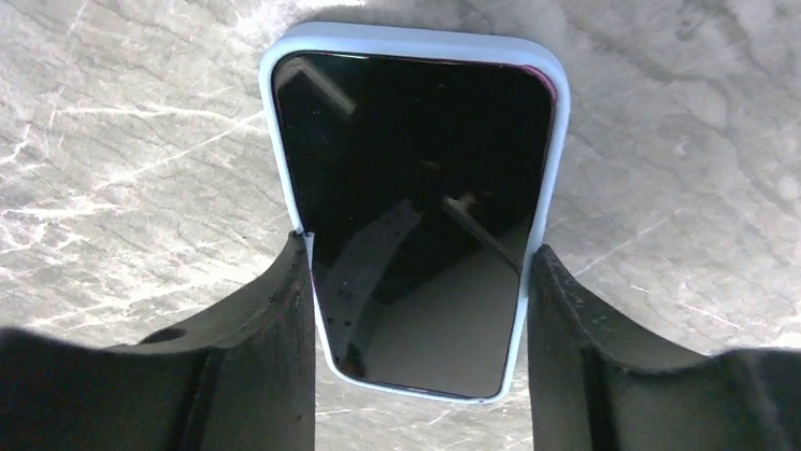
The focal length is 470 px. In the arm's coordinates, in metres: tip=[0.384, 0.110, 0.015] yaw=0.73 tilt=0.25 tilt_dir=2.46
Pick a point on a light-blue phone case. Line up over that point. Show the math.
Light-blue phone case: pixel (282, 150)
Spot straight below the gripper: (435, 250)
Error right in the image: about -0.042 m
Error up in the image: about 0.037 m
Image right, in the arm's axes = (cos(yaw), sin(yaw)) = (cos(0.73), sin(0.73)) = (0.745, 0.667)
Image up, in the arm's axes = (-sin(yaw), cos(yaw)) = (-0.667, 0.745)
Move = error right * image right + error up * image up = -0.042 * (0.745, 0.667) + 0.037 * (-0.667, 0.745) = (-0.056, 0.000) m
New position = tip + move = (0.384, 0.110) + (-0.056, 0.000) = (0.328, 0.110) m
Length of the move = sqrt((-0.056)^2 + 0.000^2) = 0.056 m
Already lined up (within 0.02 m)? 0.056 >= 0.02, so no
